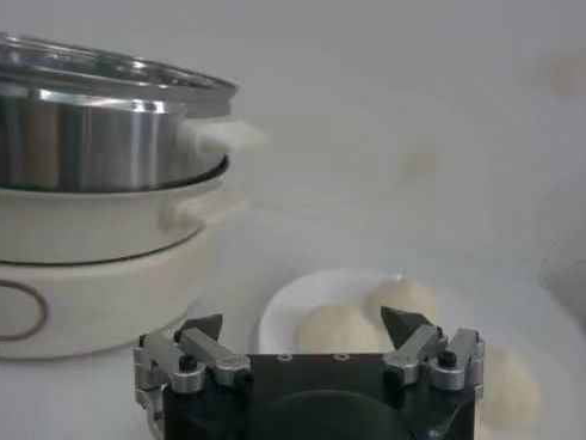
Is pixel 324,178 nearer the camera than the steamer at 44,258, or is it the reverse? Pixel 324,178 and the steamer at 44,258 differ in depth, and the closer of them is the steamer at 44,258.
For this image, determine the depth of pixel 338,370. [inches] Pixel 338,370 has a depth from the camera of 6.1 in.
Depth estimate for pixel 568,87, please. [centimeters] From the lens, pixel 568,87 is about 55.5 cm away.
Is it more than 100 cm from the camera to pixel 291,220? no
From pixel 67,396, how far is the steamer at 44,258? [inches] Pixel 67,396 and the steamer at 44,258 sit about 4.4 in from each other.
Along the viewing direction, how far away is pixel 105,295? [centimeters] Pixel 105,295 is at a depth of 26.4 cm.
